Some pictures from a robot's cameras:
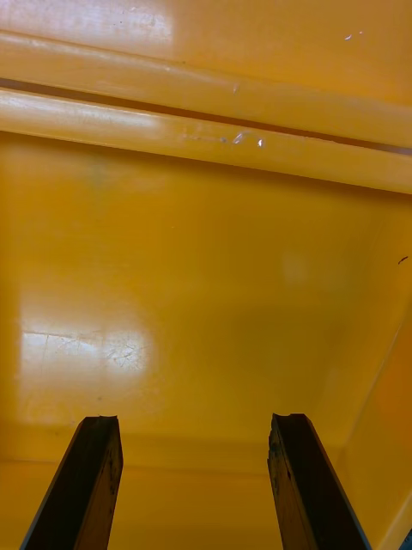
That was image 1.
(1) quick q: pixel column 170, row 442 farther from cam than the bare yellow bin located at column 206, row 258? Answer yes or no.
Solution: Yes.
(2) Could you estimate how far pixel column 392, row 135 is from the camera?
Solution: Approximately 0.133 m.
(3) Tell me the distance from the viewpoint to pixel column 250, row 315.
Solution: About 0.238 m from the camera.
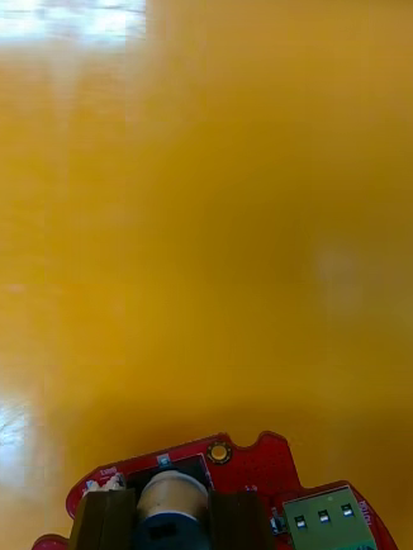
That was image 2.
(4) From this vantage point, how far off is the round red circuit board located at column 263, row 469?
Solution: Estimated at 0.113 m.
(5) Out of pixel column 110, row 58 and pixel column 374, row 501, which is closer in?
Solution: That's pixel column 110, row 58.
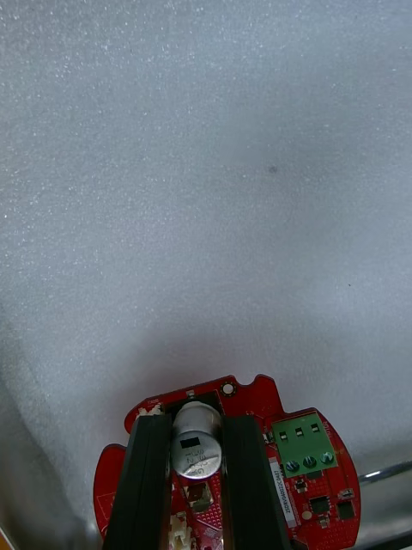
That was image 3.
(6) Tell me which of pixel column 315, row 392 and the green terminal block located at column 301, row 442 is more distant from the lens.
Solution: My answer is pixel column 315, row 392.
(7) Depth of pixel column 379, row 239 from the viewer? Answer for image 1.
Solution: 0.219 m from the camera.
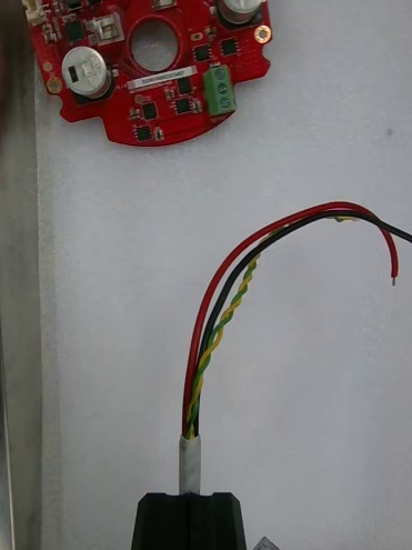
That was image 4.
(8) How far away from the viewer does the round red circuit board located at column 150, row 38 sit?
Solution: Estimated at 0.175 m.
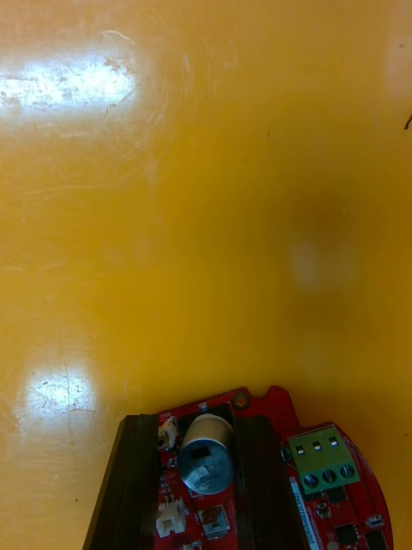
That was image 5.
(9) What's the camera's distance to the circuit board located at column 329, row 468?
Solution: It's roughly 0.094 m from the lens.
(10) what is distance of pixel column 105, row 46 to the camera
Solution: Roughly 0.077 m from the viewpoint.
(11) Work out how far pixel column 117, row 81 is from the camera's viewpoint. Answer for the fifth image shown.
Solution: 0.079 m or so.
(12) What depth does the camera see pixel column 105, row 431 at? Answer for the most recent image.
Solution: It's 0.111 m away.
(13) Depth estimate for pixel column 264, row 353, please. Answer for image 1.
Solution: I'd estimate 0.252 m.
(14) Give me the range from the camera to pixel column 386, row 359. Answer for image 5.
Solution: Maybe 0.105 m.
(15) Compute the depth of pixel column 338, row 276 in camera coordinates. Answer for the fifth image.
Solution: Around 0.096 m.
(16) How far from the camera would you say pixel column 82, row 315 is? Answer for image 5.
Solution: Roughly 0.098 m.
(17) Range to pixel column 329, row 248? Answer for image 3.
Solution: Depth: 0.121 m.
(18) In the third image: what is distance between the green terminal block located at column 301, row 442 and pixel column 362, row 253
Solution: 0.069 m or so.
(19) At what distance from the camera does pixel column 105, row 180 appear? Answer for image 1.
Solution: I'd say 0.198 m.
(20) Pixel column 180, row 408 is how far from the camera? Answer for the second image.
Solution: 0.134 m from the camera.
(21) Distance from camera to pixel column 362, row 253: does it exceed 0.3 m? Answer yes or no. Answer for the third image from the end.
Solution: No.
